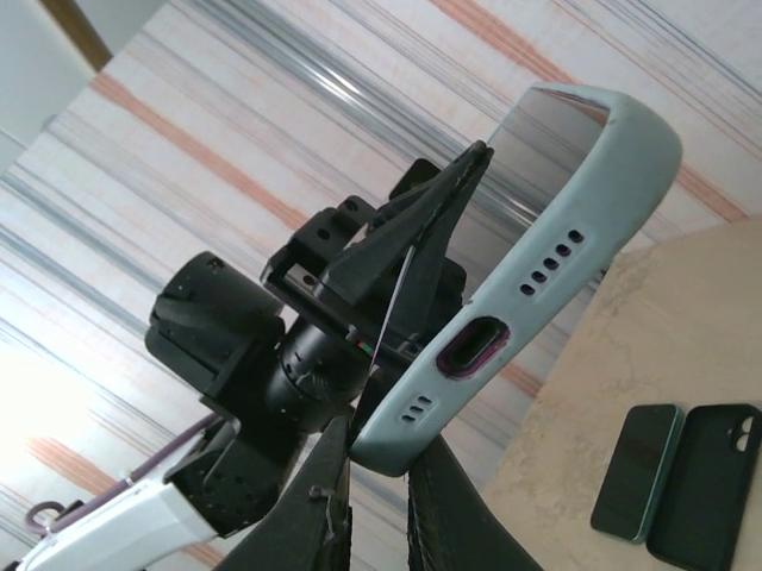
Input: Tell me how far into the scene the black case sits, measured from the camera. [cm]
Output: The distance from the camera to the black case comes out to 39.6 cm.
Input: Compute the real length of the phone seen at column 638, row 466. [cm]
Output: In the real world, the longest dimension of the phone seen at column 638, row 466 is about 14.4 cm.
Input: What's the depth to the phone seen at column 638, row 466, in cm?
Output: The distance from the camera to the phone seen at column 638, row 466 comes out to 47.7 cm.
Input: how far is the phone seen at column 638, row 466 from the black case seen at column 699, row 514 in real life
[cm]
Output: Going straight from the black case seen at column 699, row 514 to the phone seen at column 638, row 466 covers 8.2 cm.
